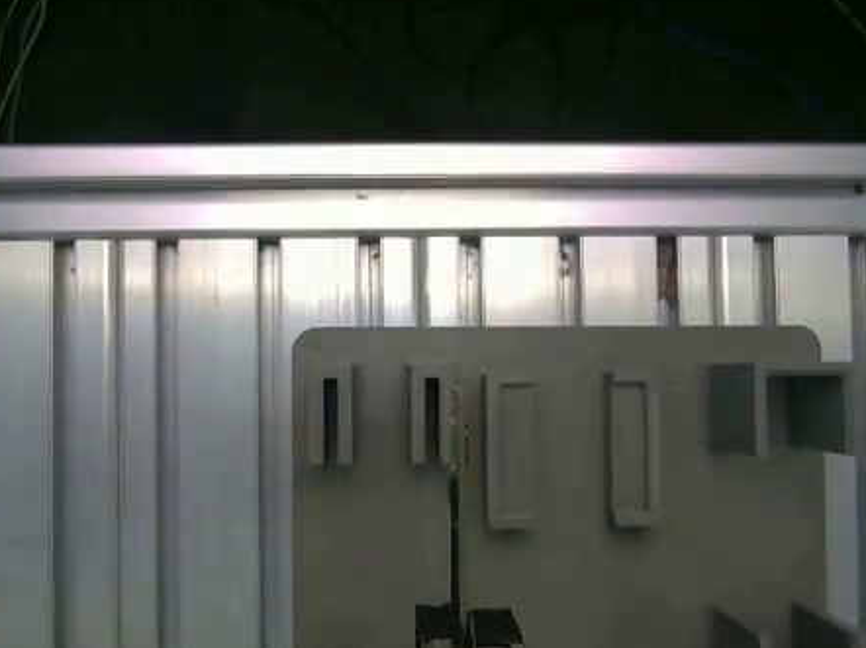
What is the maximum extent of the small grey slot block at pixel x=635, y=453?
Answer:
about 2.2 inches
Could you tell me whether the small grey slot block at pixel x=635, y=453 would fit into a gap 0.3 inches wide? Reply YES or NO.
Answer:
NO
